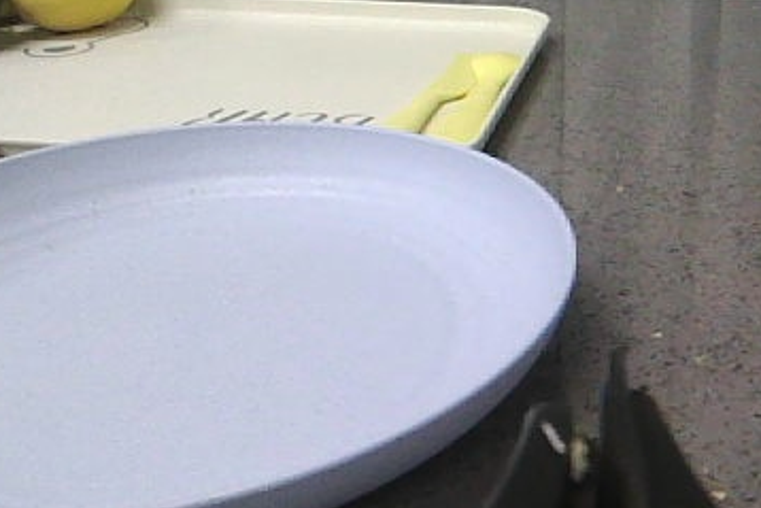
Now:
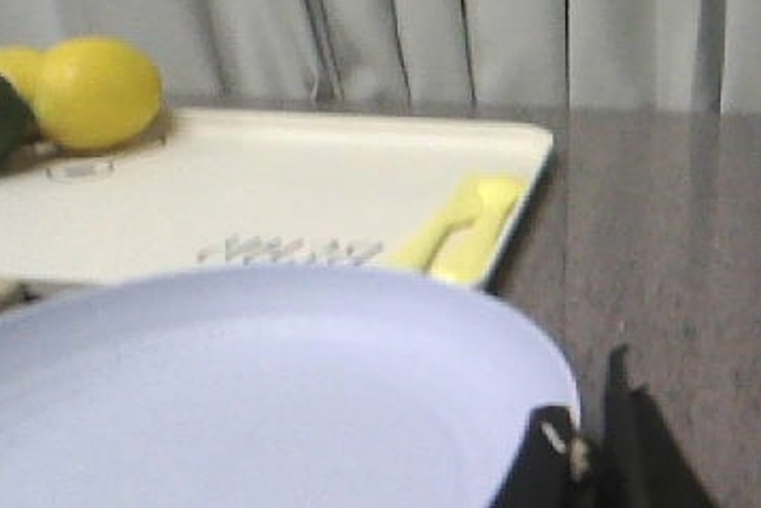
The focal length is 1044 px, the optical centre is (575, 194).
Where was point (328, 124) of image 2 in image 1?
[314, 6]
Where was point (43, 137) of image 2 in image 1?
[20, 17]
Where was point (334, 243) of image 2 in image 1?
[323, 115]
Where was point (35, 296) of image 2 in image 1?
[7, 154]
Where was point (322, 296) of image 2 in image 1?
[307, 153]
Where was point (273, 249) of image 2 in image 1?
[259, 118]
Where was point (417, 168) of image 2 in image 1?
[409, 50]
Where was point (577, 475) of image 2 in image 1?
on the gripper
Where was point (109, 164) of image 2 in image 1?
[89, 44]
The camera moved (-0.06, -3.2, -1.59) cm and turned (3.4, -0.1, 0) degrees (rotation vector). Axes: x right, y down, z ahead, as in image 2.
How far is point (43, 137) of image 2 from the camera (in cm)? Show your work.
In image 1: (20, 17)
Lens distortion: small
With the camera's turn undone = (20, 17) rotated by (-3.4, 0.1, 0) degrees = (27, 80)
Parallax in y = 80 − 137 = -57 px
Pixels from centre = 80 − 194 = -114 px
Depth = (focal length × move down − pixels from centre × move ahead) / parallax = (1044 × (-3.2) − (-114) × (-1.59)) / (-57) = (-3340.8 − 181.26) / (-57) = -3522.06 / (-57) = 61.8 cm
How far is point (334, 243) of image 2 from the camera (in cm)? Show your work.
In image 1: (323, 115)
Lens distortion: small
With the camera's turn undone = (323, 115) rotated by (-3.4, 0.1, 0) degrees = (326, 177)
Parallax in y = 177 − 243 = -66 px
Pixels from centre = 177 − 194 = -17 px
Depth = (focal length × move down − pixels from centre × move ahead) / parallax = (1044 × (-3.2) − (-17) × (-1.59)) / (-66) = (-3340.8 − 27.03) / (-66) = -3367.83 / (-66) = 51.0 cm
